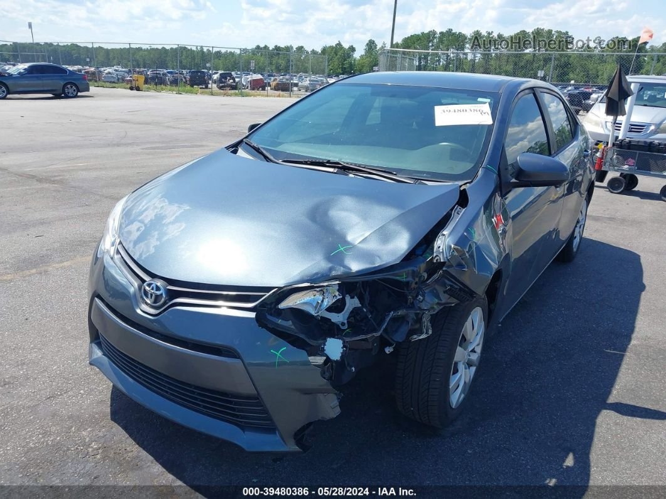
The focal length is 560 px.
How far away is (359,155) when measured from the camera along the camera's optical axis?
11.3ft

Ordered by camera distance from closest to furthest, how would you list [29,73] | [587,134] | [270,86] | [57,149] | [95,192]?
[587,134] → [95,192] → [57,149] → [29,73] → [270,86]

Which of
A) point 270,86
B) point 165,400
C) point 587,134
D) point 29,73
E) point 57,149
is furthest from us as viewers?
point 270,86

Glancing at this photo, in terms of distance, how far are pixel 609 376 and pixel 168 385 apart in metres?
2.68

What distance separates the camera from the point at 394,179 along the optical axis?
3068 mm

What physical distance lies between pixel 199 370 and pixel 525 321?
9.18 feet

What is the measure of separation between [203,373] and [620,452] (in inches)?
81.9

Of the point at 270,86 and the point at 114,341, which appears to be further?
the point at 270,86

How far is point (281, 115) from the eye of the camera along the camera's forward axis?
421 cm

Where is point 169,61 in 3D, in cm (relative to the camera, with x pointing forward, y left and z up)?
(3528, 1035, 1192)

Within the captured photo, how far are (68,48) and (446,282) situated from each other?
4432 centimetres

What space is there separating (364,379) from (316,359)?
1.78ft

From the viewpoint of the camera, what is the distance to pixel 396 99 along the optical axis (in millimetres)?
3830

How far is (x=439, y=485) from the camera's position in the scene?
2.47 metres

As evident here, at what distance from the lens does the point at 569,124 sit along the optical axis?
5.02 meters

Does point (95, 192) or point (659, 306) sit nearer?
point (659, 306)

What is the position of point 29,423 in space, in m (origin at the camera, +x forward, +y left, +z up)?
(2.75, 1.49, -0.86)

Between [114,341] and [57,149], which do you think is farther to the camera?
[57,149]

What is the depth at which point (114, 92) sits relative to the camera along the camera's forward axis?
97.8ft

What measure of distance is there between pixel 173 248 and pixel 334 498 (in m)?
1.29

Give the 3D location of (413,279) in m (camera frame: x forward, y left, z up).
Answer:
(2.43, -0.35, -0.13)

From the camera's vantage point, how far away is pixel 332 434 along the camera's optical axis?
2777mm

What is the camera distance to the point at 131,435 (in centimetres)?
269
